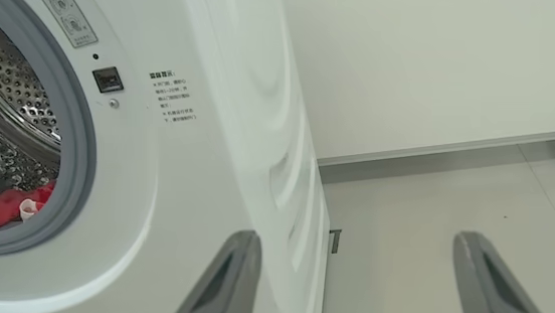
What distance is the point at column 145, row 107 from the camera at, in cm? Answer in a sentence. The depth of the point at column 145, row 107 is 46.1 centimetres.
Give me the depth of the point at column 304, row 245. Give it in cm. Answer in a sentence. The point at column 304, row 245 sits 69.0 centimetres from the camera.
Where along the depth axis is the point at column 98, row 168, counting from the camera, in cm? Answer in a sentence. Measured from the camera, the point at column 98, row 168 is 50.7 centimetres away.
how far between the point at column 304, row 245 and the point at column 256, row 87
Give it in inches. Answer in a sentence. The distance separating the point at column 304, row 245 and the point at column 256, row 87 is roughly 9.3 inches.
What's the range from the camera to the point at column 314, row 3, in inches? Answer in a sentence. The estimated depth of the point at column 314, row 3 from the camera is 38.7 inches.
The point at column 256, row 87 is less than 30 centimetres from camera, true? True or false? False
